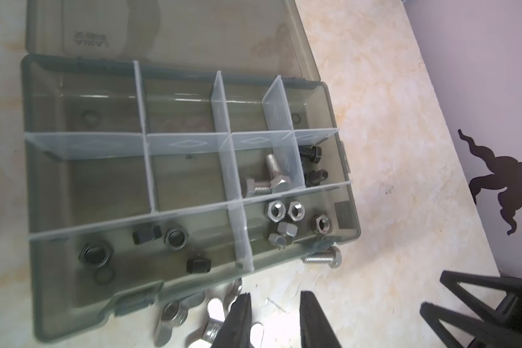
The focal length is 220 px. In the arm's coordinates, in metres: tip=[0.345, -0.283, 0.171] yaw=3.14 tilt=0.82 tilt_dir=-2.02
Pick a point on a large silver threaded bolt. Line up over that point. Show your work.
Large silver threaded bolt: at (329, 256)
Going straight down, the gripper lands at: (220, 277)
Offset right in the picture ≈ 0.146 m
Offset up in the picture ≈ 0.013 m
Picture right, in the arm's axes = (cos(yaw), sin(yaw)) = (cos(3.14), sin(3.14)) = (-1.000, 0.002)
Picture up, in the arm's axes = (-sin(yaw), cos(yaw)) = (-0.002, -1.000)
Move = offset right × picture right + offset up × picture up = 0.146 × (-1.000, 0.002) + 0.013 × (-0.002, -1.000) = (-0.146, -0.013) m
Target = tip + move = (0.345, -0.283) + (-0.146, -0.013) = (0.199, -0.296) m
Length of the move = √((-0.146)² + (-0.013)²) = 0.147 m
Lined up already (within 0.02 m)? 0.147 ≥ 0.02, so no
